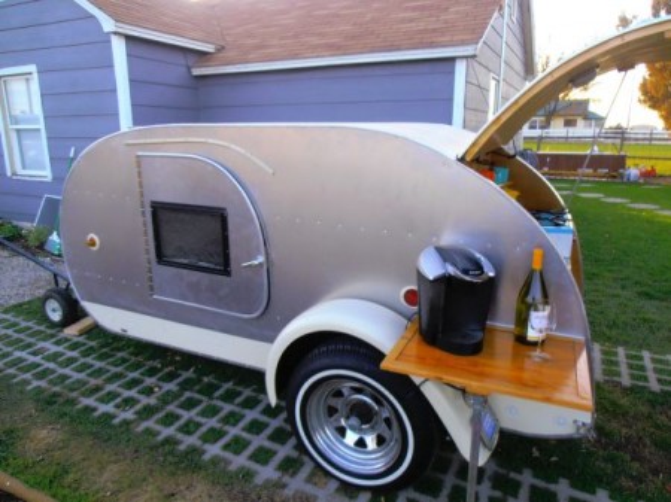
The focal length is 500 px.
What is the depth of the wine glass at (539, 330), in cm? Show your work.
Edges: (538, 302), (537, 360)
True size ≈ 26.0 cm
Size in the image = √((538 − 537)² + (360 − 302)²) = 58 px
Depth = focal length × true size ÷ size in the image = 500 × 26.0 ÷ 58 = 224.1 cm
